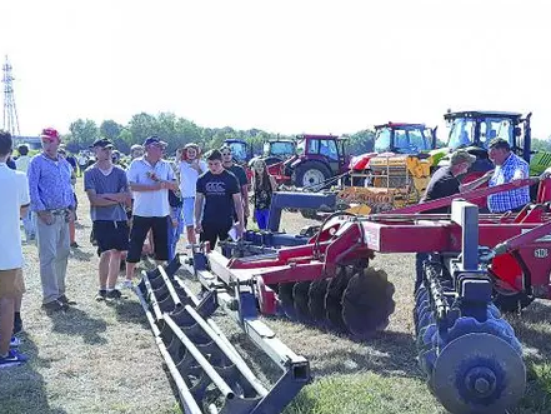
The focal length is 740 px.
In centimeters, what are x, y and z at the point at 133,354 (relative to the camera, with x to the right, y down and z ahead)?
(-108, 113, 567)

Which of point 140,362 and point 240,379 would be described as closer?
point 240,379

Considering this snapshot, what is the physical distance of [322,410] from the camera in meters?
4.18

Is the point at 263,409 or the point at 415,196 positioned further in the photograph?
the point at 415,196

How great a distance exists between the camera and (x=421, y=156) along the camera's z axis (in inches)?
595

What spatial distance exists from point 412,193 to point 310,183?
627 cm

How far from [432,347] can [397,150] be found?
13039mm

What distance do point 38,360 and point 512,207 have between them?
452 cm

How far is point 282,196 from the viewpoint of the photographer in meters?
8.35

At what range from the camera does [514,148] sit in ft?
43.7

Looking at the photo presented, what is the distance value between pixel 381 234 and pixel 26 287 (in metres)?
5.09

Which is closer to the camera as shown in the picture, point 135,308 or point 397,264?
point 135,308

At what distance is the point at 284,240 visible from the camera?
24.0 ft

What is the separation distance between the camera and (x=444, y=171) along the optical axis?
768cm

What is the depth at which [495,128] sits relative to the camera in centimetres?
1385

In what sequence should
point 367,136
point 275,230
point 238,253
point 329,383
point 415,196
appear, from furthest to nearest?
point 367,136
point 415,196
point 275,230
point 238,253
point 329,383

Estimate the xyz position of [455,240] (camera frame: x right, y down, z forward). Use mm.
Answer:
(1235, 230, 4990)

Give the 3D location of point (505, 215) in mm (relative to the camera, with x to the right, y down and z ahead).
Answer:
(1980, 73, 6240)

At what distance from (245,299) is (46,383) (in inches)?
61.9

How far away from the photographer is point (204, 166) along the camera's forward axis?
1041cm

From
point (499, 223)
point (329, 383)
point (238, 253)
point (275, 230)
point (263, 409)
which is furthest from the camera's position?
point (275, 230)

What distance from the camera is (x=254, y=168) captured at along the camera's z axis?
1286cm

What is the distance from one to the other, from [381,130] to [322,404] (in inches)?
538
